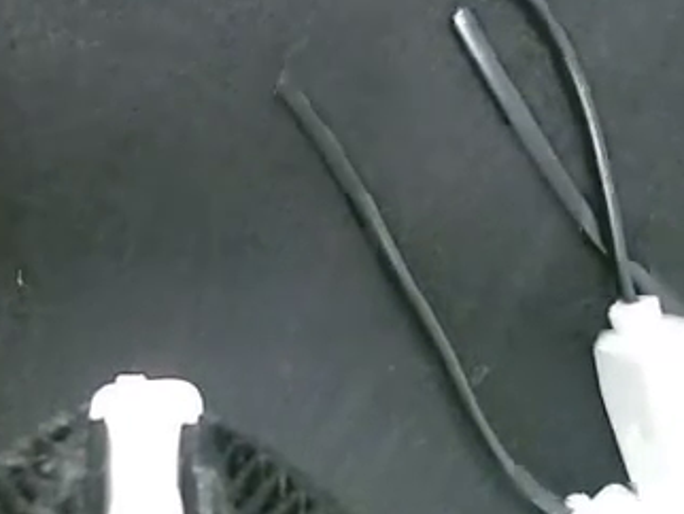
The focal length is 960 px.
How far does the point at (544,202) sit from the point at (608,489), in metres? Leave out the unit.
0.077
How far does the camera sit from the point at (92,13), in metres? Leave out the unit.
0.208
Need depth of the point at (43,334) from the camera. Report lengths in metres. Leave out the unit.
0.215
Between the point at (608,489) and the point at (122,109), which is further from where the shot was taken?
point at (608,489)
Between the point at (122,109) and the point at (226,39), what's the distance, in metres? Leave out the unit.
0.028
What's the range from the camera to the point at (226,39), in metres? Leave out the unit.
0.216
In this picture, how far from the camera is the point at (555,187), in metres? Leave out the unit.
0.241
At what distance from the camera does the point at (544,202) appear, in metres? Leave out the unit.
0.243
